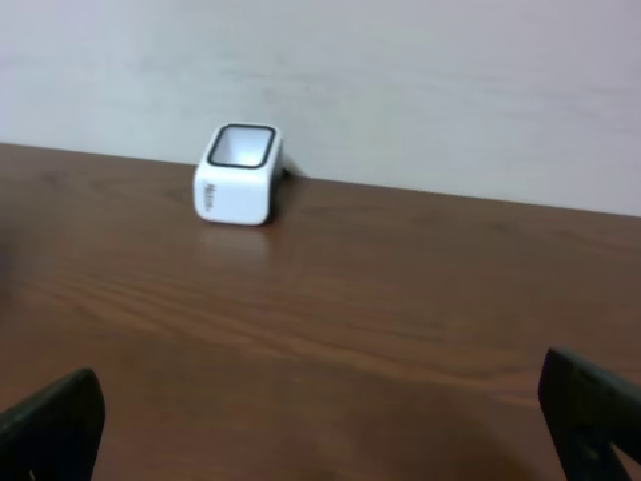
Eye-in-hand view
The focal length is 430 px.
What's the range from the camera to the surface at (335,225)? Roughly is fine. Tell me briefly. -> About 51 centimetres.
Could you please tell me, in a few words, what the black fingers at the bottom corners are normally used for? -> Grasping and holding objects.
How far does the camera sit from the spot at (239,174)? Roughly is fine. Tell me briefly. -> Looks like 47 centimetres.
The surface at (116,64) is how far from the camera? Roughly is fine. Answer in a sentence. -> It's roughly 61 centimetres from the lens.
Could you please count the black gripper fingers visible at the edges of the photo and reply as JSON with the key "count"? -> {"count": 2}
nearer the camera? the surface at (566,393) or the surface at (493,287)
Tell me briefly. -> the surface at (566,393)
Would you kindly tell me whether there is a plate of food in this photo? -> No, there isn't.
